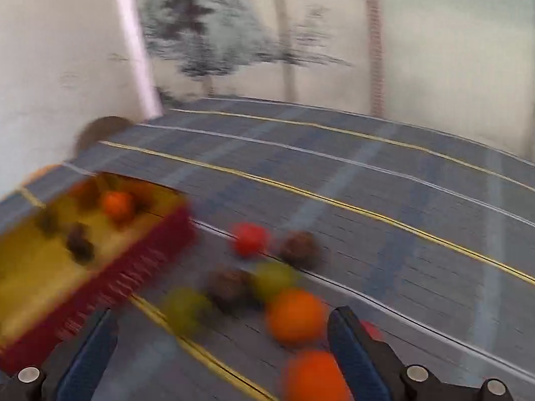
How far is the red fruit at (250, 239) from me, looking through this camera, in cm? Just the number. 26.8
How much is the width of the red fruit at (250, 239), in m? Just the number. 0.030
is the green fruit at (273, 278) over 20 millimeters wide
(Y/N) Y
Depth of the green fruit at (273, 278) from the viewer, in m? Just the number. 0.218
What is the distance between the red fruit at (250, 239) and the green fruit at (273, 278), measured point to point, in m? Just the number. 0.057
